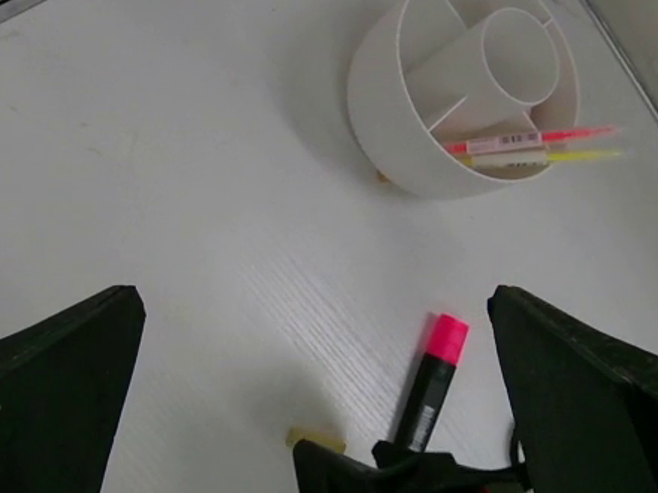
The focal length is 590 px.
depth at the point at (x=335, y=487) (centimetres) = 30
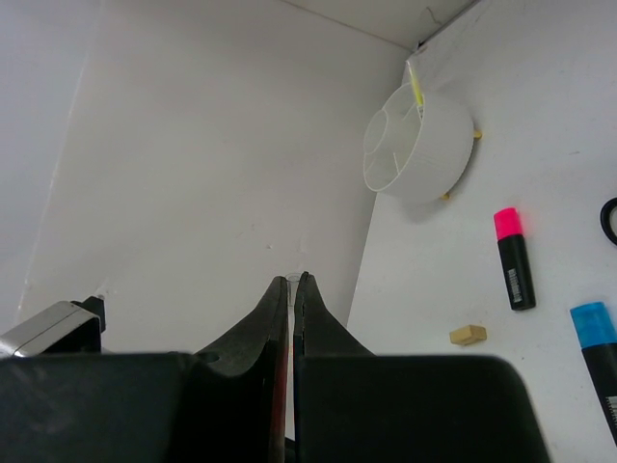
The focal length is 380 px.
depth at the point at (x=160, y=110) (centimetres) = 65
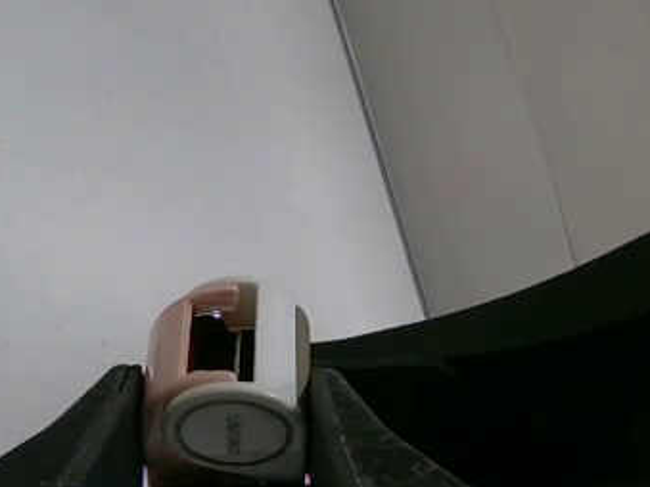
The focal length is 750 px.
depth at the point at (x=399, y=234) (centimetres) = 82
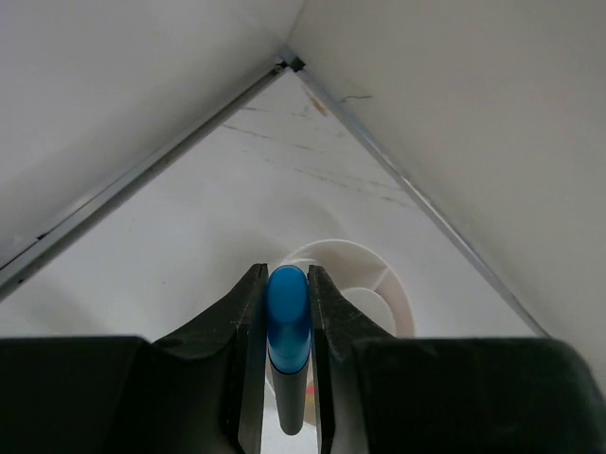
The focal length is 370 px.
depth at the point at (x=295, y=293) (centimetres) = 11
